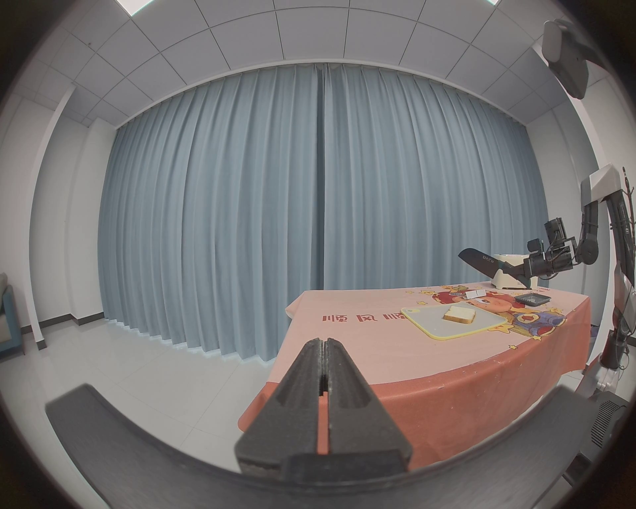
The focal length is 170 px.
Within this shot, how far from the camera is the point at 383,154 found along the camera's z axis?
3.972ft

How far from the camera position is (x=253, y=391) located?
911mm

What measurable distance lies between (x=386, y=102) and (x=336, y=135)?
2.164 feet

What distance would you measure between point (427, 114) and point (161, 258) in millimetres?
2808

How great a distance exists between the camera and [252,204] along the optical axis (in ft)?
4.14

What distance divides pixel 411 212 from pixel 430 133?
0.84 m

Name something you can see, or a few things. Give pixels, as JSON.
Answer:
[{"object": "knife", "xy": [487, 260]}]

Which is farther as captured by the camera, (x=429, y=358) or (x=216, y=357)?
(x=216, y=357)

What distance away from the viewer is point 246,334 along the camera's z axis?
127.3 cm

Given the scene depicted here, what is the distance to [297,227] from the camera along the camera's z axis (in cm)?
122.4

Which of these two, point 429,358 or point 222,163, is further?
point 222,163

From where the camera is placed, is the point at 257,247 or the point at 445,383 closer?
the point at 445,383

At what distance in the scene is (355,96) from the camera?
121.7 cm

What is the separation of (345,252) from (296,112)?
1.25 metres

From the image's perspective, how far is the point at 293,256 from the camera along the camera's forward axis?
4.034 ft

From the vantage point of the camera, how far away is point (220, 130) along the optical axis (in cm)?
124.2

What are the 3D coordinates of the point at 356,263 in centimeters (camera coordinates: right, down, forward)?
(28.2, 7.5, 122.4)

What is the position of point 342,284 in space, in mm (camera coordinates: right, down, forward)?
(183, 225, 1241)
